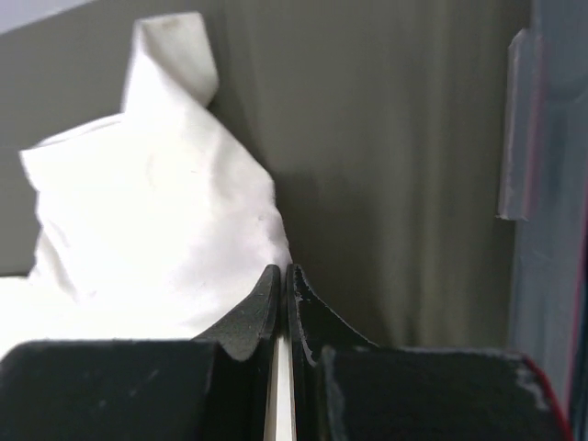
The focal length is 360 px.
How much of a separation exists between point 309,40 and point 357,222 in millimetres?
90

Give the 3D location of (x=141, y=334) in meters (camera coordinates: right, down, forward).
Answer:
(-0.097, 0.070, 0.226)

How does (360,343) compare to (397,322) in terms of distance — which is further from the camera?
(397,322)

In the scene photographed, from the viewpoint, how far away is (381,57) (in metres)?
0.161

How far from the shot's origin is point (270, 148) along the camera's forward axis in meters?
0.184

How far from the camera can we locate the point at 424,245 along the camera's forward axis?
0.549 ft

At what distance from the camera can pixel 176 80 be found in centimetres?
17.3

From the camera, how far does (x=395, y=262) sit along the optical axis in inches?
6.79

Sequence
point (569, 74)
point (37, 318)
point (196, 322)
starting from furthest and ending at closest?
point (37, 318), point (196, 322), point (569, 74)

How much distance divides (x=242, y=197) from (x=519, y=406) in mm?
162

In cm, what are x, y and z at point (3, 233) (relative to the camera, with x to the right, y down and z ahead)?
(-21.0, 0.7, 25.7)

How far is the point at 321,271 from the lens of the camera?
0.609ft

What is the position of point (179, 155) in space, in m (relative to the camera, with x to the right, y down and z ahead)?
(-0.059, -0.035, 0.185)

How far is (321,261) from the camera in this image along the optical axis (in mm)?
185

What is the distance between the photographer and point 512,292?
15.7 centimetres

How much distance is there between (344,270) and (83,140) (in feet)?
0.552

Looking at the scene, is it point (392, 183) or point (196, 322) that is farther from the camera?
point (196, 322)

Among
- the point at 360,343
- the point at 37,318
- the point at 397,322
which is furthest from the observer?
the point at 37,318

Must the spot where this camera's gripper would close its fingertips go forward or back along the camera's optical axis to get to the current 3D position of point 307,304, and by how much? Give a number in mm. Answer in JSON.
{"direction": "back", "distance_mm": 50}

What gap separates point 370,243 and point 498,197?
0.059m

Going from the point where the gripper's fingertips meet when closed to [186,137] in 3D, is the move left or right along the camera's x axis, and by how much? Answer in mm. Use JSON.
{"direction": "left", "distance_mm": 50}

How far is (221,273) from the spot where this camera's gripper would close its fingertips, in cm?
5.8

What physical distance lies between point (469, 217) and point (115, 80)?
204 mm

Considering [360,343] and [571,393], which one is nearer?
[360,343]

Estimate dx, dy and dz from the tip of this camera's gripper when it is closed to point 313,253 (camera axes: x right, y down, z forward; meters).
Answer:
(0.014, -0.005, 0.036)

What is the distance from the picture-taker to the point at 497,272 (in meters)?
0.158

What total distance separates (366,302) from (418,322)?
1.03 inches
